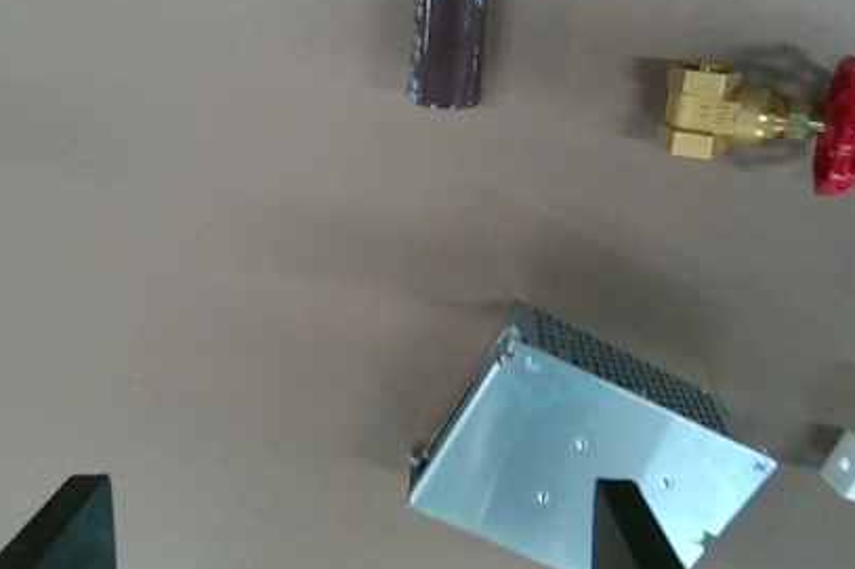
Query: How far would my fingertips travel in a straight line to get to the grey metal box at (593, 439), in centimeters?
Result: 20.7
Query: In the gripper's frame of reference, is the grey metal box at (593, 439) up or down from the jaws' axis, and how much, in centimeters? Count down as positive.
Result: 5.0
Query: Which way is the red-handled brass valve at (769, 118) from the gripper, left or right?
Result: right
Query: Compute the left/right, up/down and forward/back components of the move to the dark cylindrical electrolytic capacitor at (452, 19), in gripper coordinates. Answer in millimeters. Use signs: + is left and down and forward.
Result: (-28, -122, 148)
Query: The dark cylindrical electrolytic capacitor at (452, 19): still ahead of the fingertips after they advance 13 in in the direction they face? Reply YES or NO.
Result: NO
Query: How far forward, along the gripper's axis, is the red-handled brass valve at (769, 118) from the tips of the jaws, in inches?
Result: 5.8
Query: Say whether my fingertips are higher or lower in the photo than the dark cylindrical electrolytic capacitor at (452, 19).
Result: lower
